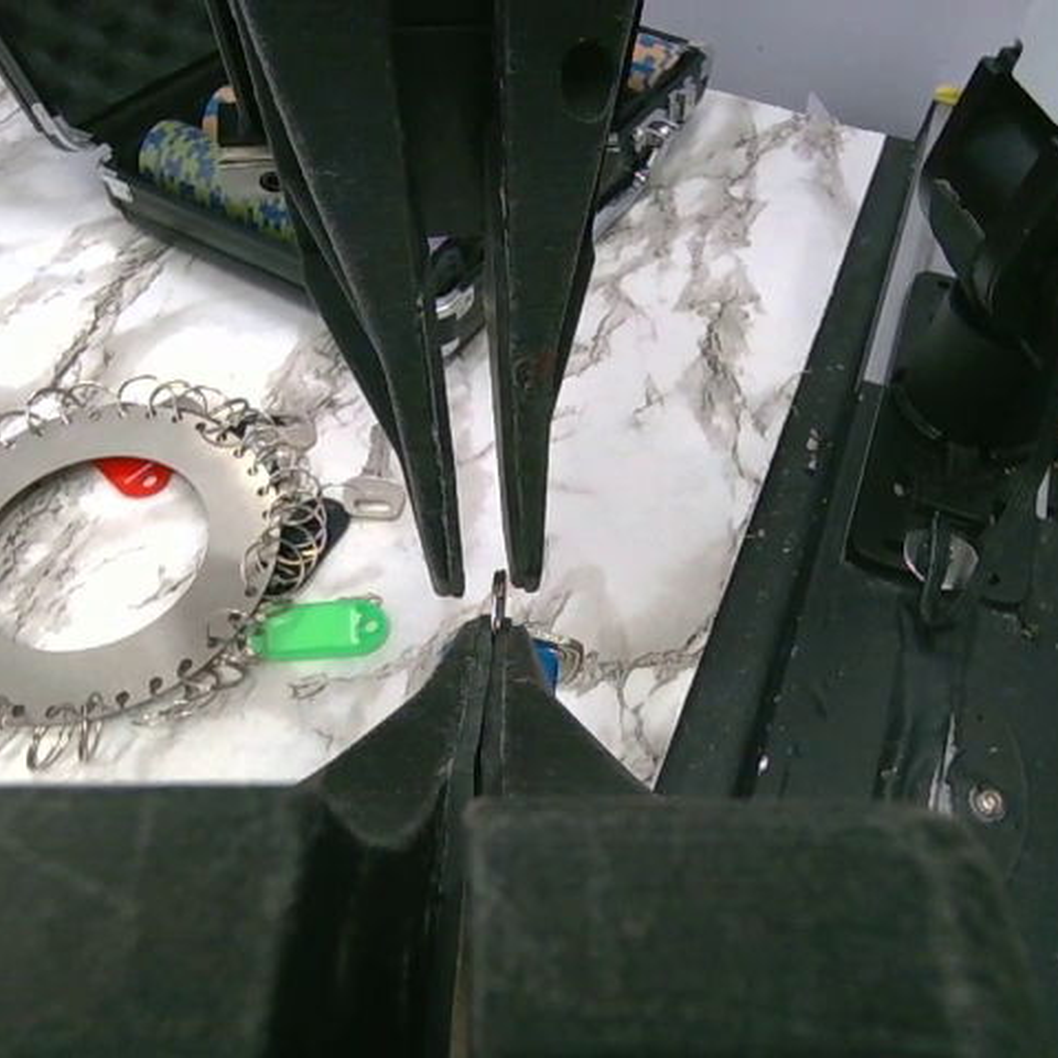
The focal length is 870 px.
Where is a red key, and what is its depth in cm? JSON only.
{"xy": [131, 474], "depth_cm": 35.0}
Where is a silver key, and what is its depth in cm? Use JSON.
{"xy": [373, 497], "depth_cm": 35.0}
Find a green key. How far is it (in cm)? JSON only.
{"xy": [318, 631], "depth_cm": 31.0}
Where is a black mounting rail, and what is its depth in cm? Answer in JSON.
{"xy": [968, 662], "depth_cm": 31.9}
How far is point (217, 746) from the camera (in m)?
0.29
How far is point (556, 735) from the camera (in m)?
0.10
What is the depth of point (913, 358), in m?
0.38
